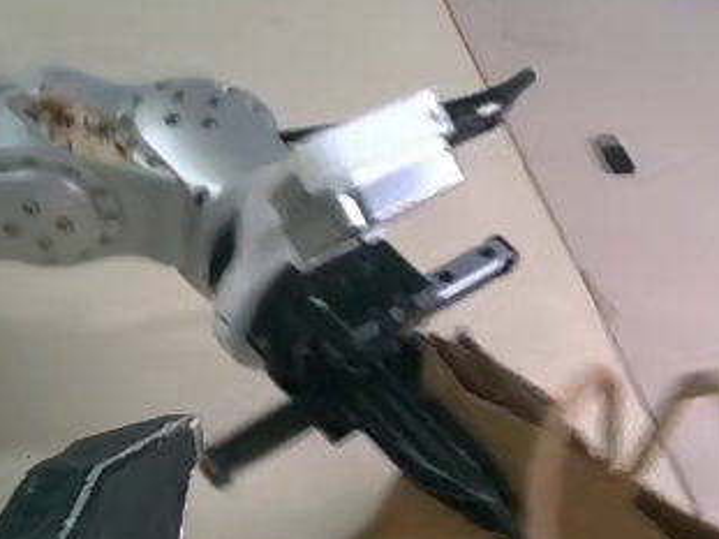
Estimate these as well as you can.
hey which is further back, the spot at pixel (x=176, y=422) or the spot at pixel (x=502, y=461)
The spot at pixel (x=502, y=461).
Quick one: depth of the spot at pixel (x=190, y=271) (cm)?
Looks like 29.9cm.
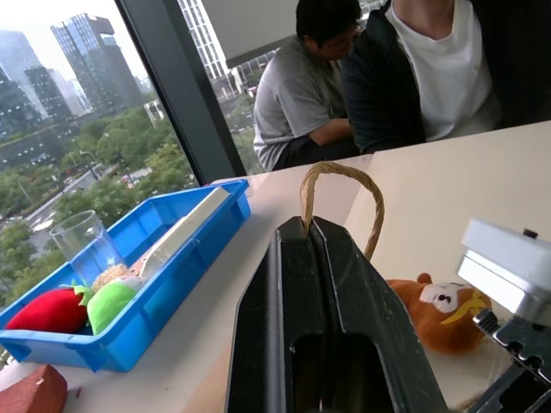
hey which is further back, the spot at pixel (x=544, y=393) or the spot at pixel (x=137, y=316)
The spot at pixel (x=137, y=316).
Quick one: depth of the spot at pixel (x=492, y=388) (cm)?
Looks like 15.4cm.
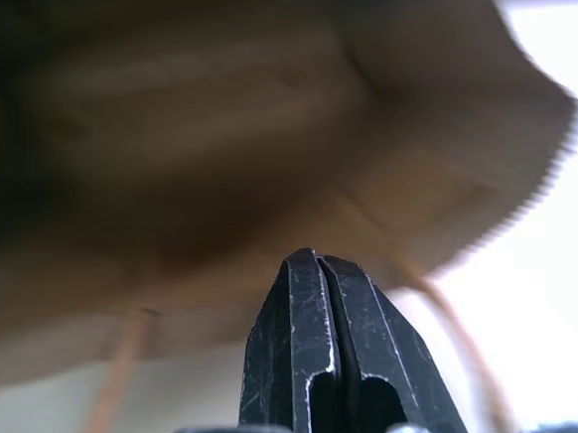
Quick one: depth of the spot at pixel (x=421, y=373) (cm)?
Looks like 6.0cm.
